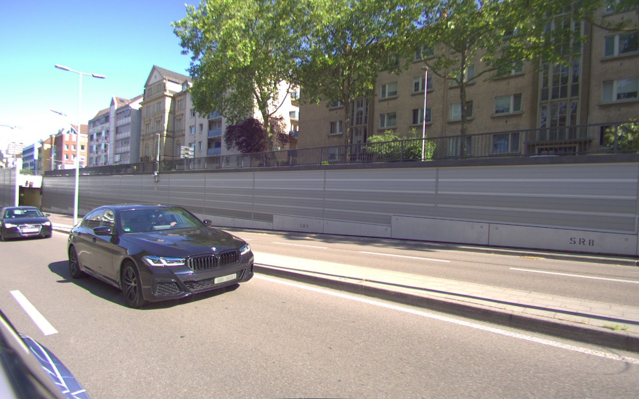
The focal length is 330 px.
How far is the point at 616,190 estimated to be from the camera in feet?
32.8

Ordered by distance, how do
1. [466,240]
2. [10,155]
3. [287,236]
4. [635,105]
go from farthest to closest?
[10,155], [635,105], [287,236], [466,240]

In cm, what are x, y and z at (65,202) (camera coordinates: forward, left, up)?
(5351, 4017, -63)

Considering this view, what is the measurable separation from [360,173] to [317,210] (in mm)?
3323

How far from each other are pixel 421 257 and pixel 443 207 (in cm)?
407

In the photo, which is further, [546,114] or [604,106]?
[546,114]

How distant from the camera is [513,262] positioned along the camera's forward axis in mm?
9444

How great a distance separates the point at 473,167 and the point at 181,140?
55433mm

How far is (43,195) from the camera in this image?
65.3 meters

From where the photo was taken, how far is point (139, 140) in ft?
233

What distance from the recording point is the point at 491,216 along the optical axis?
12.2 metres

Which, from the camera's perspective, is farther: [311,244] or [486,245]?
[311,244]

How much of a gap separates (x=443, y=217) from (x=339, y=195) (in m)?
5.30

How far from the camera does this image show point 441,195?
530 inches

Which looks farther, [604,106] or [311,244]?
[604,106]

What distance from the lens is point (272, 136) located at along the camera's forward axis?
3296 centimetres

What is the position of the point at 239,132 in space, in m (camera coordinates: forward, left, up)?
(39.46, 8.94, 7.67)

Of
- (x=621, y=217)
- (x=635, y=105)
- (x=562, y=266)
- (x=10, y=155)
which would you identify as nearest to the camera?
(x=562, y=266)

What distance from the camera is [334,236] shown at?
55.2 ft

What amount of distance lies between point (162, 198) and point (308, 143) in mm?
16262

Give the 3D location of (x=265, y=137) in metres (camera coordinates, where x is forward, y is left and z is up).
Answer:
(37.04, 5.46, 6.59)

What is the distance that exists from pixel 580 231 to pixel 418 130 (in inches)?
772

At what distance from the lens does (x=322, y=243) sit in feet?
48.0
